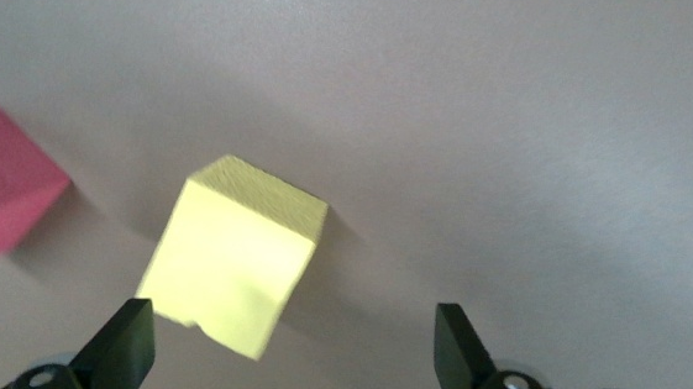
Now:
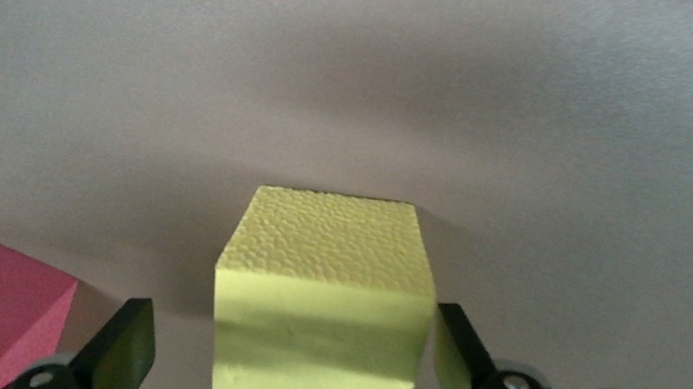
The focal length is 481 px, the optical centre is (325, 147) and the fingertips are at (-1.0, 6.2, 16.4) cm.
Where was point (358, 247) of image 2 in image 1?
[280, 207]
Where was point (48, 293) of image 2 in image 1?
[49, 177]
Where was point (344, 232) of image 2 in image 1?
[274, 196]
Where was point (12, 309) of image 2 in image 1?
[24, 176]
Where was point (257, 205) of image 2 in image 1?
[224, 162]
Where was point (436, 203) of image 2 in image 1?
[345, 208]
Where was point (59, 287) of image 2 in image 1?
[57, 177]
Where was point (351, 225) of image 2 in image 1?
[280, 195]
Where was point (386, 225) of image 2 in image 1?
[302, 205]
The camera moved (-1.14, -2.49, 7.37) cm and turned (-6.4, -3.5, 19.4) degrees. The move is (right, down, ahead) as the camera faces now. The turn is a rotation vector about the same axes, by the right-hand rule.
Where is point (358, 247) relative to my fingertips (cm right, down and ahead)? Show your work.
Same point in image 1: (280, 207)
Lens distortion: small
With the camera's turn undone = (280, 207) rotated by (6.4, 3.5, -19.4) degrees = (322, 160)
Disparity in y = 160 − 247 = -87 px
Pixels from centre = 160 − 147 = 13 px
Depth = (focal length × move down − pixels from centre × move ahead) / disparity = (481 × (-2.49) − 13 × 7.37) / (-87) = (-1197.69 − 95.81) / (-87) = -1293.5 / (-87) = 14.9 cm
Right of the camera = (x − centre x) × depth / focal length = (358 − 325) × 14.9 / 481 = 1.0 cm
Down from the camera = (y − centre y) × depth / focal length = (247 − 147) × 14.9 / 481 = 3.1 cm
Offset = (right, down, depth) − fingertips = (1.0, 3.1, 14.9) − (-1.0, 6.2, 16.4) = (2.0, -3.1, -1.5) cm
Between the fingers? no
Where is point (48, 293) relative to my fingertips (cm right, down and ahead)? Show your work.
Same point in image 1: (49, 177)
Lens distortion: small
With the camera's turn undone = (49, 177) rotated by (6.4, 3.5, -19.4) degrees = (104, 206)
Disparity in y = 206 − 293 = -87 px
Pixels from centre = 206 − 147 = 59 px
Depth = (focal length × move down − pixels from centre × move ahead) / disparity = (481 × (-2.49) − 59 × 7.37) / (-87) = (-1197.69 − 434.83) / (-87) = -1632.52 / (-87) = 18.8 cm
Right of the camera = (x − centre x) × depth / focal length = (48 − 325) × 18.8 / 481 = -10.8 cm
Down from the camera = (y − centre y) × depth / focal length = (293 − 147) × 18.8 / 481 = 5.7 cm
Offset = (right, down, depth) − fingertips = (-10.8, 5.7, 18.8) − (-1.0, 6.2, 16.4) = (-9.8, -0.5, 2.4) cm
Between the fingers? no
